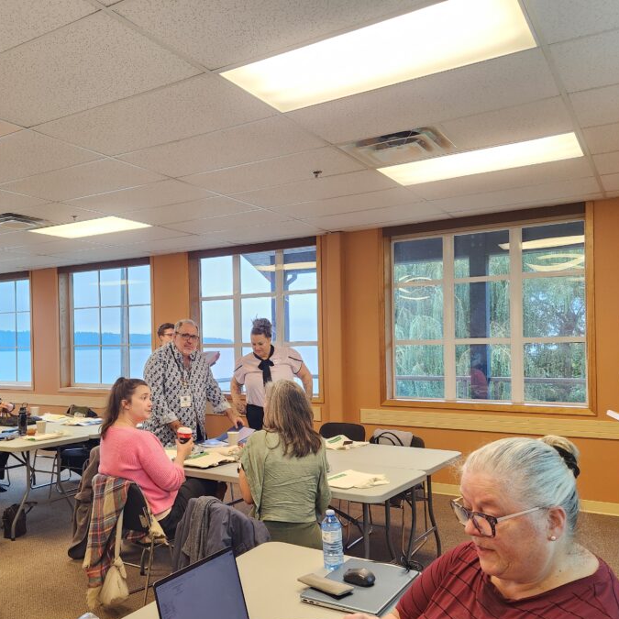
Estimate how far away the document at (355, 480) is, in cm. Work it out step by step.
Edges: (328, 482), (388, 479)
Physical size ~ 32.8 cm
Apparent size = sqrt((388 - 328)**2 + (482 - 479)**2) = 60 px
Focal length ~ 620 px
Depth = focal length * physical size / apparent size = 620 * 32.8 / 60 = 338.9 cm
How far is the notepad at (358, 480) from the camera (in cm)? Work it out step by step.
Edges: (328, 482), (388, 479)
Physical size ~ 32.6 cm
Apparent size = sqrt((388 - 328)**2 + (482 - 479)**2) = 60 px
Depth = focal length * physical size / apparent size = 620 * 32.6 / 60 = 336.9 cm
